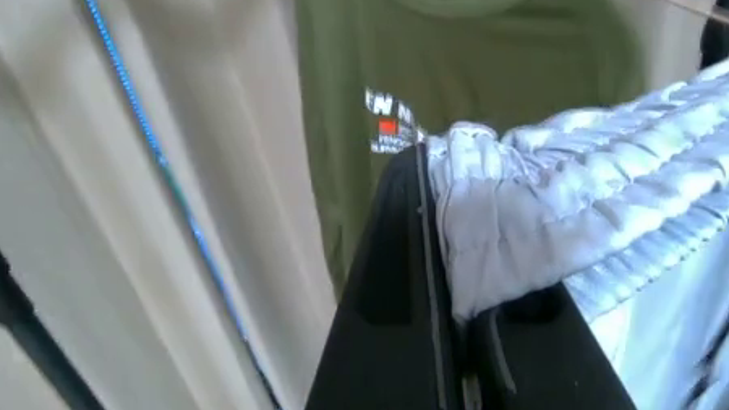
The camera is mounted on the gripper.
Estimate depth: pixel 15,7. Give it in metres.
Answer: About 0.579 metres from the camera.
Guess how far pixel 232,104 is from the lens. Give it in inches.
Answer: I'd estimate 28.0 inches.
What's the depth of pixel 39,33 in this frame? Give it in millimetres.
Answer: That's 593 millimetres.
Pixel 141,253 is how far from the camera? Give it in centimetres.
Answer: It's about 79.1 centimetres away.
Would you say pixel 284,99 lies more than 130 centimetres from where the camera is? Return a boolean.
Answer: False
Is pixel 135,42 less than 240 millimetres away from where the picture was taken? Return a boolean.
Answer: False
